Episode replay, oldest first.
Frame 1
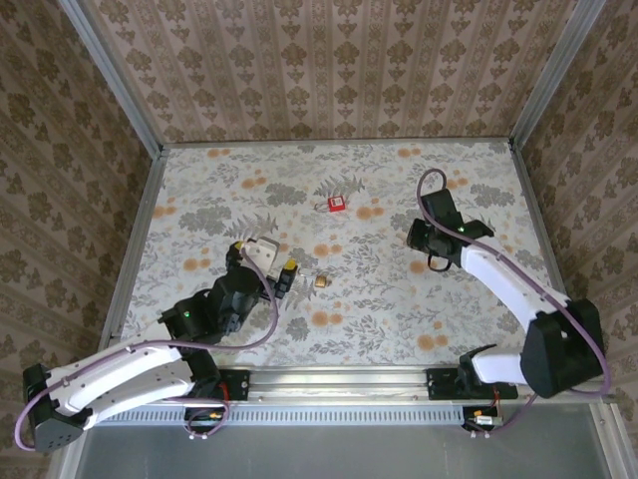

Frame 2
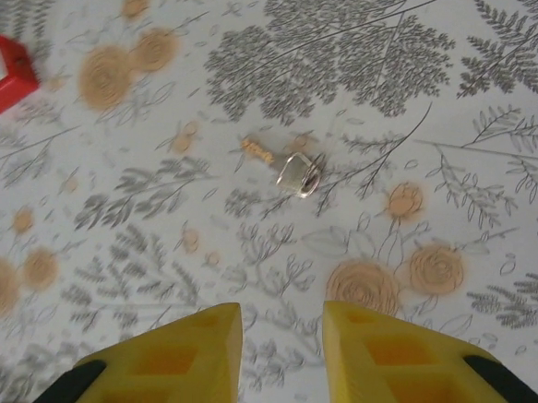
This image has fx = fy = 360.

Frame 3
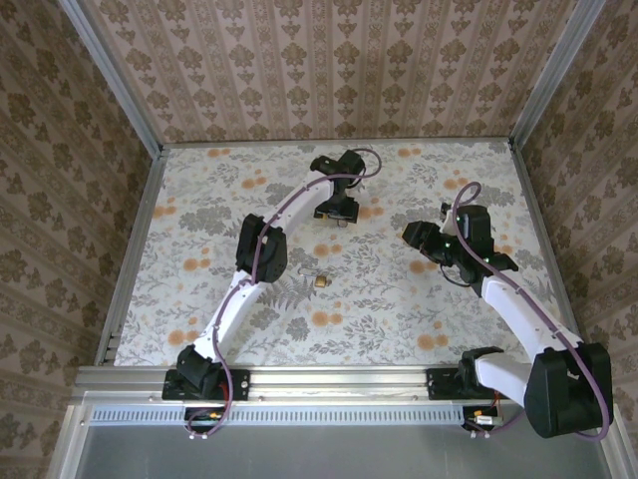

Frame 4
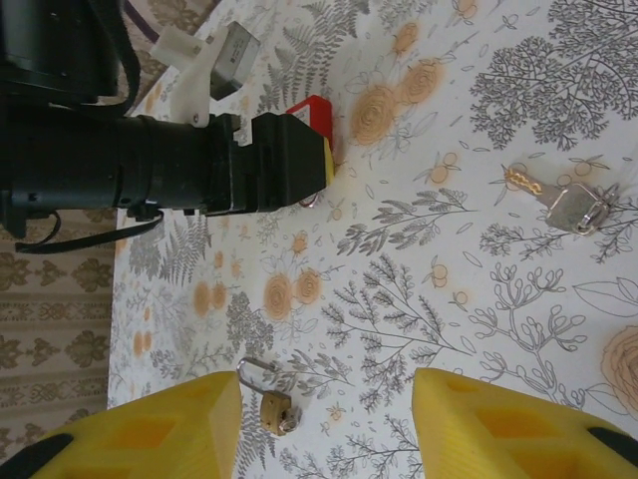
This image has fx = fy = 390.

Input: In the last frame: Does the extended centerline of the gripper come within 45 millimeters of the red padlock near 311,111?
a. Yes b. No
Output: a
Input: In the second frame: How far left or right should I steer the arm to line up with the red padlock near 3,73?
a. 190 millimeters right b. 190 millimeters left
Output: b
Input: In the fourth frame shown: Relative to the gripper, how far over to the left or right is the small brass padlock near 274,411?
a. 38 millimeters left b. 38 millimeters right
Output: a
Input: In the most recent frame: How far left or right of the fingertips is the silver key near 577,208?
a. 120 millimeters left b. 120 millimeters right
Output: b
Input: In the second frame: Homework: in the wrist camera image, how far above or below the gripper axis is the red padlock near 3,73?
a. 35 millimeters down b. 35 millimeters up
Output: b
